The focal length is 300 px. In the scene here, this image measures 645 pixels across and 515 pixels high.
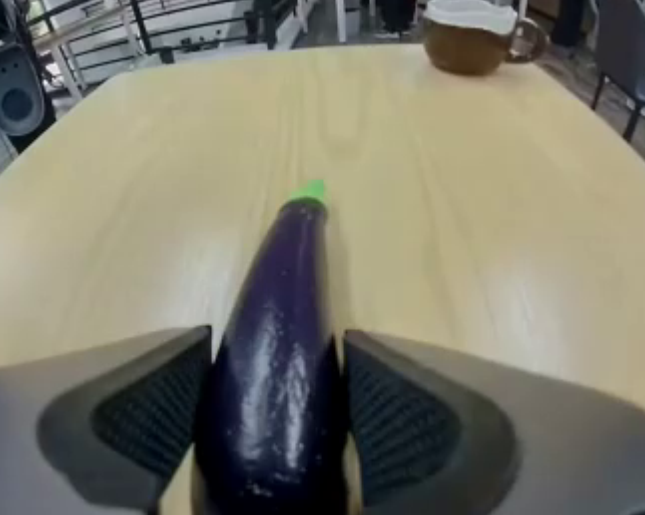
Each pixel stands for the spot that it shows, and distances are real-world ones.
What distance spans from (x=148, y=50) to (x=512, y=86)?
320.5 cm

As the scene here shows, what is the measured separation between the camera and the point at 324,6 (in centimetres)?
405.2

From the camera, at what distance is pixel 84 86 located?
2526mm

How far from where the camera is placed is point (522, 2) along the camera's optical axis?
96.53 inches

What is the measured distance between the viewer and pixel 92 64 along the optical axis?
243.8 cm

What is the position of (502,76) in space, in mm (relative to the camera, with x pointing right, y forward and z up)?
(210, 278, 189)

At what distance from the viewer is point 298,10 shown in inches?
127.28

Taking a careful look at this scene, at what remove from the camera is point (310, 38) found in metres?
2.786

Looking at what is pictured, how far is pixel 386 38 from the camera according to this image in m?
2.574

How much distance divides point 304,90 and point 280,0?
3.493 m

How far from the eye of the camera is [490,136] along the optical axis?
21.1 cm

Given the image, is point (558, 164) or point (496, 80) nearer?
point (558, 164)

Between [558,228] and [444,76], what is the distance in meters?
0.210

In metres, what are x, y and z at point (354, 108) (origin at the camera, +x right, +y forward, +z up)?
(0.031, 0.241, 0.127)

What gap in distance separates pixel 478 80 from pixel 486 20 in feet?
0.209

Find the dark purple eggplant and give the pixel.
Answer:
(280, 270)
